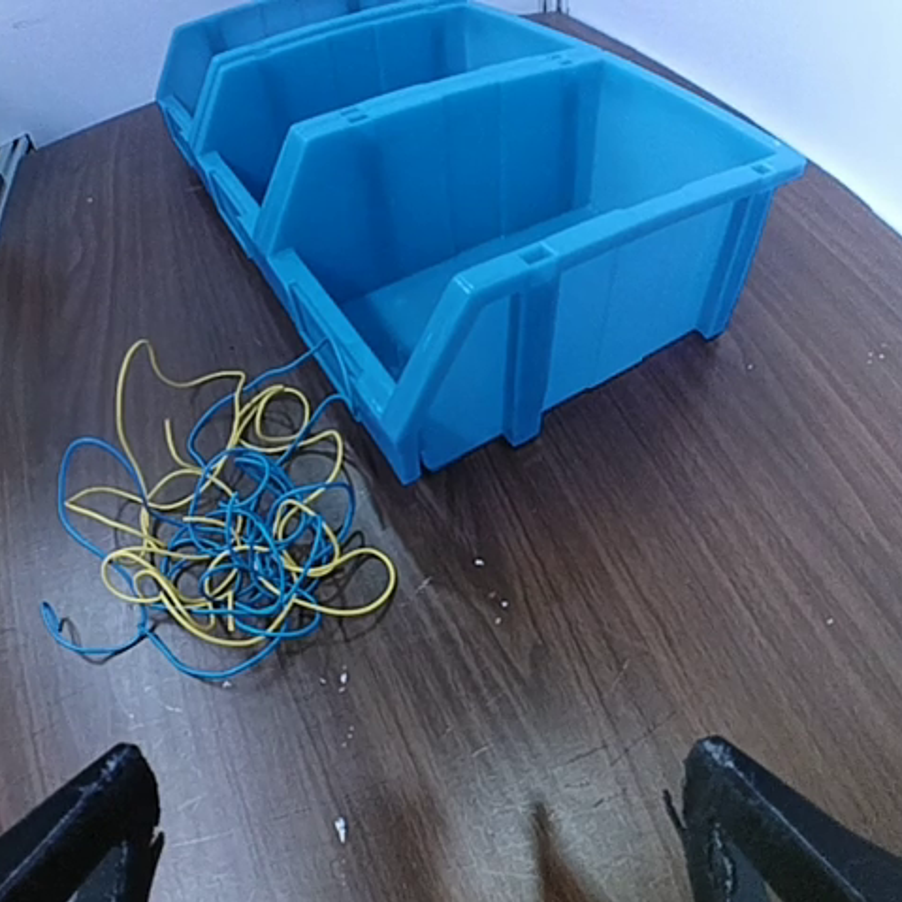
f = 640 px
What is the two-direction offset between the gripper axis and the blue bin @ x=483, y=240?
You'd move 4.3 centimetres right and 5.2 centimetres up.
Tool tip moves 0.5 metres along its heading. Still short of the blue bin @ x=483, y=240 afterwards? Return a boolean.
false
